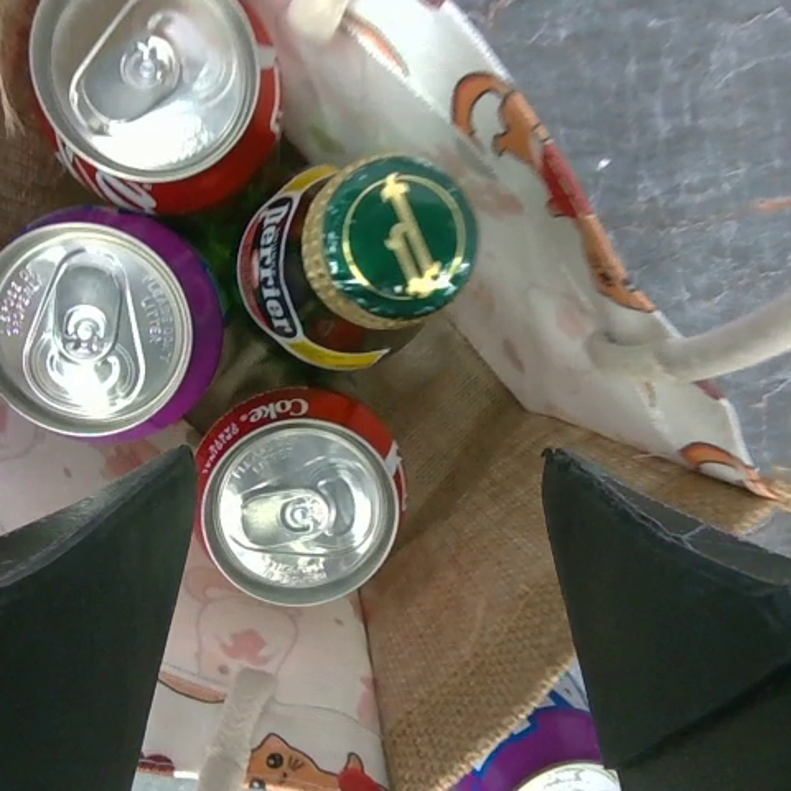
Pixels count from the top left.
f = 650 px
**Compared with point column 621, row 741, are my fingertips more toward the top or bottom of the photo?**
Top.

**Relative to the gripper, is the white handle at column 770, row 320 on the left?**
No.

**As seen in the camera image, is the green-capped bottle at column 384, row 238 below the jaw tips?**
No.

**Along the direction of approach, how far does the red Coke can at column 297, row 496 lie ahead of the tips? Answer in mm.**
About 8 millimeters.

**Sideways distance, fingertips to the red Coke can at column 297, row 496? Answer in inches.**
0.8 inches to the left.

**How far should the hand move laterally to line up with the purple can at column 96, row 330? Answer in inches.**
2.7 inches to the left.

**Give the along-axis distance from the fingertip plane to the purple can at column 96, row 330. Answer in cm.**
About 3.3 centimeters.

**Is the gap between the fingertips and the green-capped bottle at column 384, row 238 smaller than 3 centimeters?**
No.

